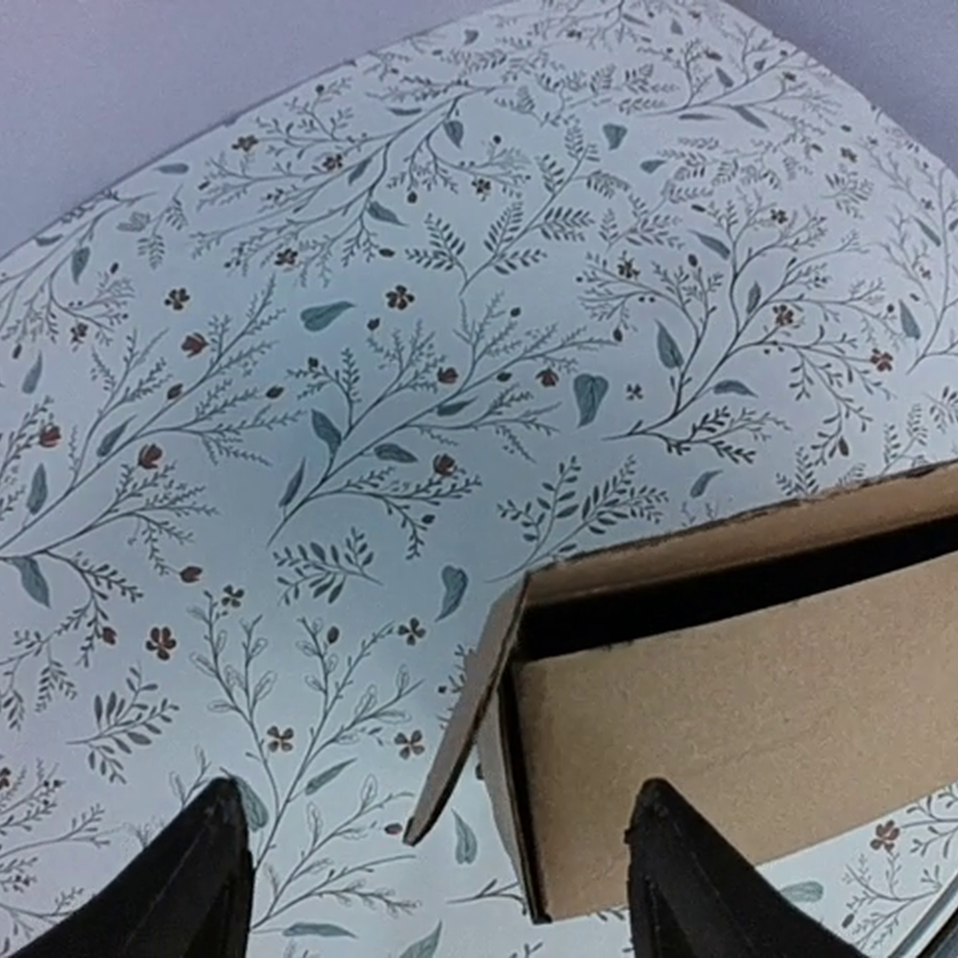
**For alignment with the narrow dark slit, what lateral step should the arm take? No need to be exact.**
3 centimeters to the right

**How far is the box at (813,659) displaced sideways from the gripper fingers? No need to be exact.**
8 centimeters to the right

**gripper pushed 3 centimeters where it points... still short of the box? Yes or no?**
yes

